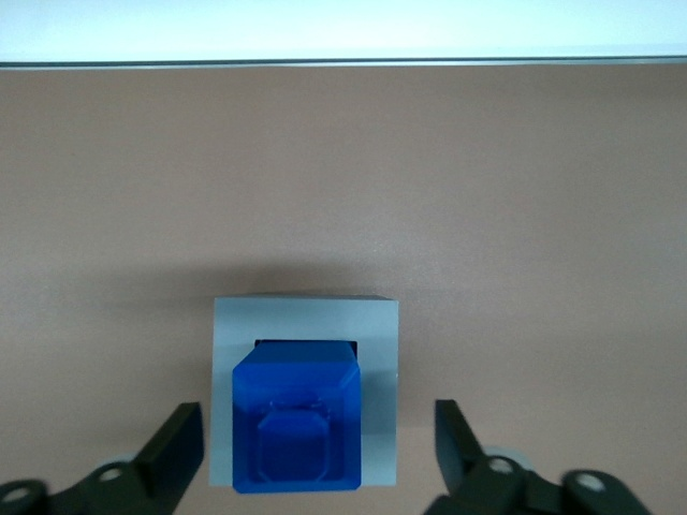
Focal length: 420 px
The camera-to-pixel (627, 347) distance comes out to 11.4 in.
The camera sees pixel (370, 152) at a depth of 11.5 in.
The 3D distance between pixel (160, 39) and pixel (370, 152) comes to 6.7 in.
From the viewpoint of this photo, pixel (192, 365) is 10.7 in away.
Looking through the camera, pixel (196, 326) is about 10.8 in away.
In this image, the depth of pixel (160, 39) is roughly 11.5 in.
